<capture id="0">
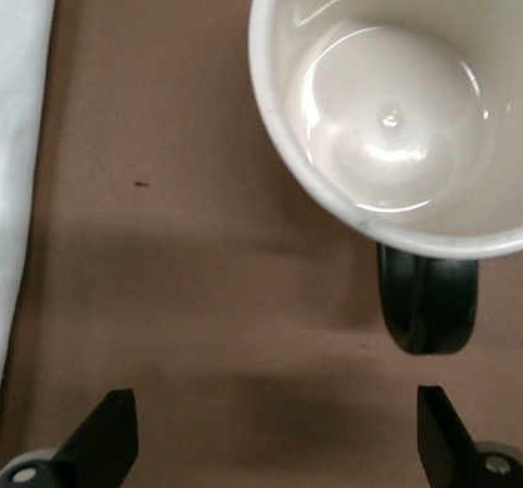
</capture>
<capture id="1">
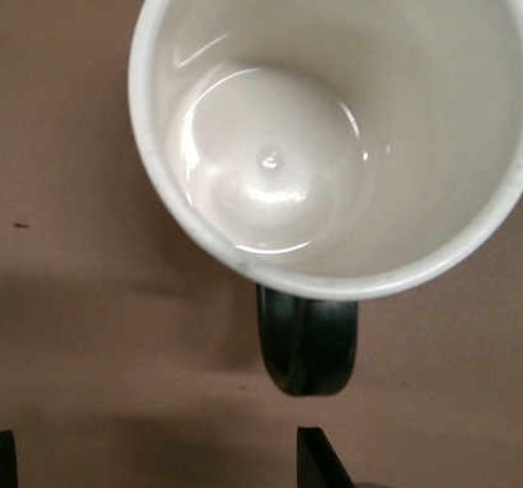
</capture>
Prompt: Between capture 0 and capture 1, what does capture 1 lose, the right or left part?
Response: left

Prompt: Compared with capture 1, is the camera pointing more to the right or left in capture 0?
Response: left

